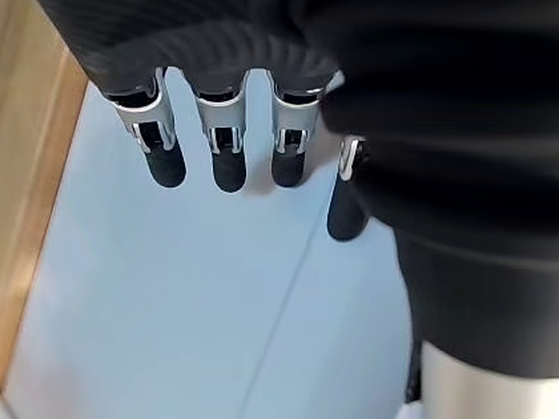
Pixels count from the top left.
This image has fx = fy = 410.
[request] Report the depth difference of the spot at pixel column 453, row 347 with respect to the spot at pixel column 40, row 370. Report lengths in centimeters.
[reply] About -22.8 cm.
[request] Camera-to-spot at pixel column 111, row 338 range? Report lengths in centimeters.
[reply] It's 24.6 cm away.
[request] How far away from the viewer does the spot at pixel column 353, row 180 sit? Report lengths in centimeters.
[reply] Around 7.1 cm.
